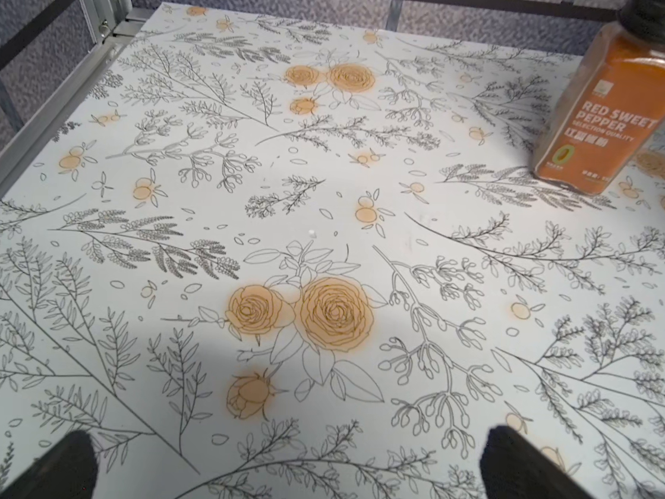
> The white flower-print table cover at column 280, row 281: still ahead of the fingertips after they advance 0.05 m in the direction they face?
yep
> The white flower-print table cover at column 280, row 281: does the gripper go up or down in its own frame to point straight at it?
It's down.
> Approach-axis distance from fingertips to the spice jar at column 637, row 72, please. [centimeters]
14.9 cm or so.
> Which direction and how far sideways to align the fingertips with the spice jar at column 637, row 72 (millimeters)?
Something like 178 mm right.
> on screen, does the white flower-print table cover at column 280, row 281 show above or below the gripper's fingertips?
In the image, the white flower-print table cover at column 280, row 281 is above the gripper's fingertips.
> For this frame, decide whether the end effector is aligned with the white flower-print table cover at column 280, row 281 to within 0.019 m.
nope
